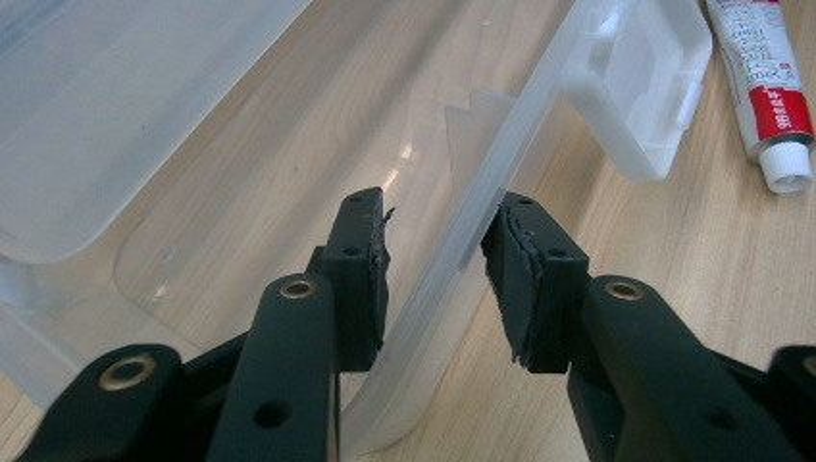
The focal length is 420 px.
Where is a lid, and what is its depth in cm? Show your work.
Pixel: (784, 158)
Opposite edges: (781, 143), (791, 192)
Span in the image = √((791 − 781)² + (192 − 143)²) = 50 px
Real span ≈ 2.1 cm
Depth = focal length × real span / span in the image = 420 × 2.1 / 50 = 17.6 cm
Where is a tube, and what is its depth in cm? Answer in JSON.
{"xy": [749, 22], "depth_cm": 20.8}
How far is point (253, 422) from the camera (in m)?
0.051
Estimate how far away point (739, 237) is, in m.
0.173
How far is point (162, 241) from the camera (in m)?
0.210
